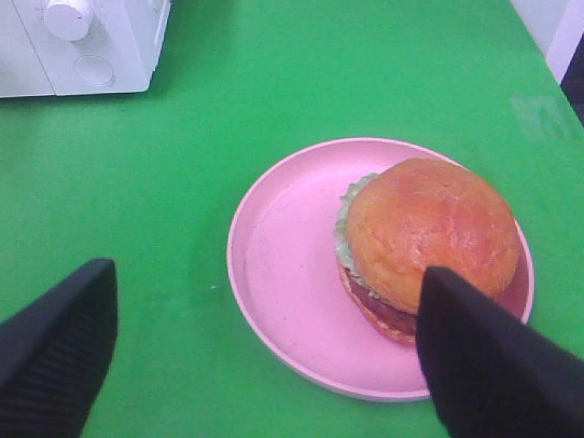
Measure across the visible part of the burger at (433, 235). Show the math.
True size ~ 11.5 cm
Endpoints: (344, 285), (501, 197)
Size in the image = sqrt((501 - 344)**2 + (285 - 197)**2) = 180 px
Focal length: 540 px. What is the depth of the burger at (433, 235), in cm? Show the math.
Depth = focal length * true size / size in the image = 540 * 11.5 / 180 = 34.5 cm
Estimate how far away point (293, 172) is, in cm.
44.1
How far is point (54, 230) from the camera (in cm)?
44.0
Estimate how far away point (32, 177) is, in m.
0.479
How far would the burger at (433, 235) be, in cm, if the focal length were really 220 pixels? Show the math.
Depth = focal length * true size / size in the image = 220 * 11.5 / 180 = 14.1 cm
